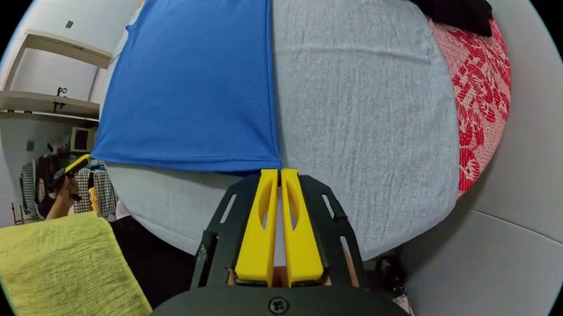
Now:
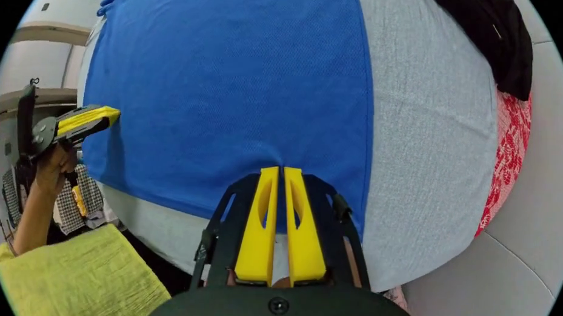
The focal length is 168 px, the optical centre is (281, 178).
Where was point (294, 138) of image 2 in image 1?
[216, 96]
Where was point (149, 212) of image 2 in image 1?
[133, 177]
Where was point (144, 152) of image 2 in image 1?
[136, 129]
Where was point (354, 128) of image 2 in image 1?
[255, 78]
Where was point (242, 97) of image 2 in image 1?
[191, 79]
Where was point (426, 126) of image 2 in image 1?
[328, 61]
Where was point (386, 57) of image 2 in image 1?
[287, 26]
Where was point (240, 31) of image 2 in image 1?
[196, 41]
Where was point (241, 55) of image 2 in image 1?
[194, 55]
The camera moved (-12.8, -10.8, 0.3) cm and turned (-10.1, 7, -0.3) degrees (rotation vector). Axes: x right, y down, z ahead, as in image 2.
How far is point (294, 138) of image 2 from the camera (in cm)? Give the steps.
In image 1: (216, 96)
Lens distortion: too large to triangulate
Depth by eye ≈ 17.1 cm
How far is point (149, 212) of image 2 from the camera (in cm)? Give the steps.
In image 1: (133, 177)
Lens distortion: too large to triangulate
Depth by eye ≈ 23.2 cm
